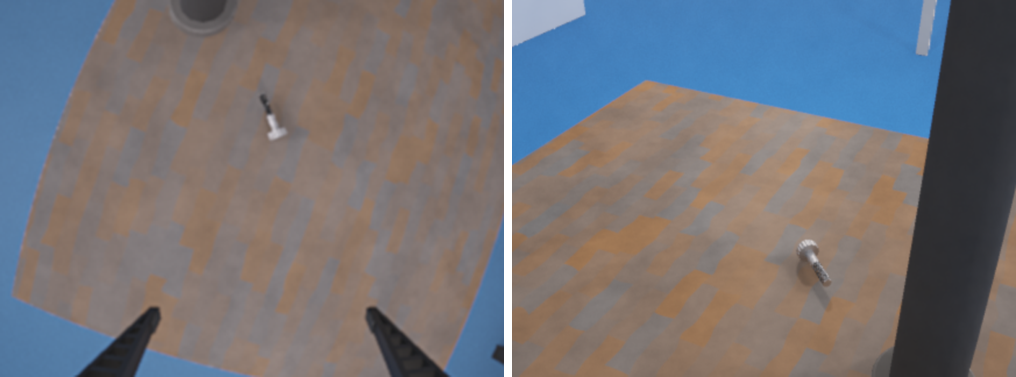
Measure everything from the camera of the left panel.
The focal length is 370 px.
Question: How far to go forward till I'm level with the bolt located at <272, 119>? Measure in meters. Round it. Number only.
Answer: 0.32

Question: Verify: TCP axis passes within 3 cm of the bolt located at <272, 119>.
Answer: nope

